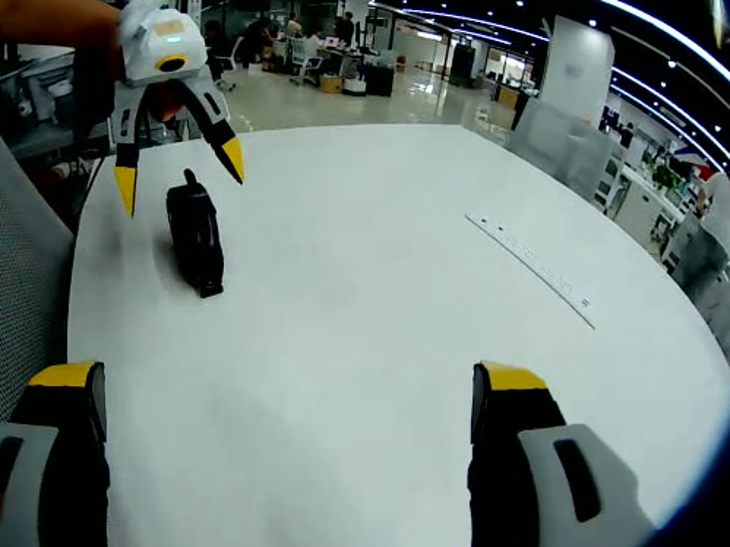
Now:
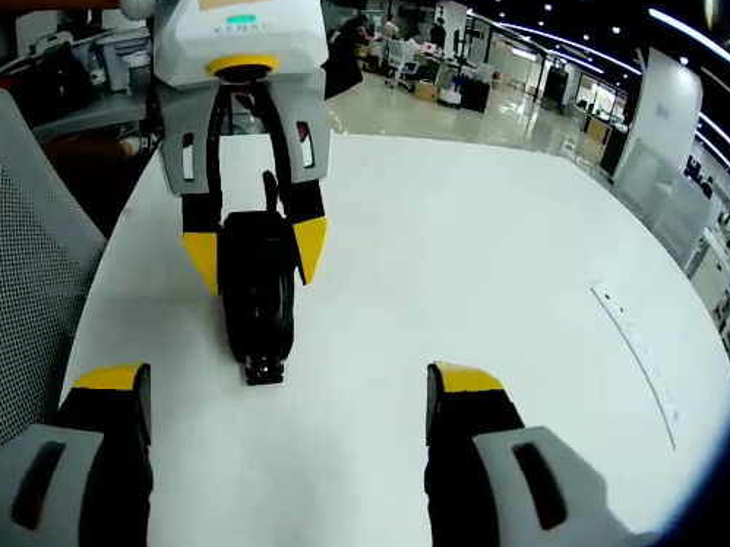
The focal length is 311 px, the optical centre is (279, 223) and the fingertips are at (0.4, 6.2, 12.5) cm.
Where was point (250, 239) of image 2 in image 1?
[182, 200]
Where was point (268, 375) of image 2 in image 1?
[213, 287]
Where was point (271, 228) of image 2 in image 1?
[197, 190]
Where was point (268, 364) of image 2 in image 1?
[211, 279]
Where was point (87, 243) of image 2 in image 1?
[59, 241]
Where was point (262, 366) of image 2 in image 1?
[207, 280]
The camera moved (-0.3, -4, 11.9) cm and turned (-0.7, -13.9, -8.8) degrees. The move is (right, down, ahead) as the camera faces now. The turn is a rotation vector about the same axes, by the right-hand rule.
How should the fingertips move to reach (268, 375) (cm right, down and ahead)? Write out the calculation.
Same point in image 1: (213, 287)
Lens distortion: too large to triangulate
Depth by eye ≈ 18.9 cm
Right of the camera ≈ -0.7 cm
Down from the camera ≈ 10.1 cm
Offset = (right, down, depth) - fingertips = (-0.7, 10.1, 18.9) - (0.4, 6.2, 12.5) = (-1.1, 3.9, 6.4) cm
Between the fingers? no
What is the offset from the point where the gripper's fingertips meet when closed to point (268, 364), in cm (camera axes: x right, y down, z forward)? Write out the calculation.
Same point in image 1: (211, 279)
Lens distortion: too large to triangulate
Depth by eye ≈ 19.1 cm
Right of the camera ≈ -0.7 cm
Down from the camera ≈ 9.4 cm
Offset = (right, down, depth) - fingertips = (-0.7, 9.4, 19.1) - (0.4, 6.2, 12.5) = (-1.1, 3.2, 6.6) cm
Between the fingers? no
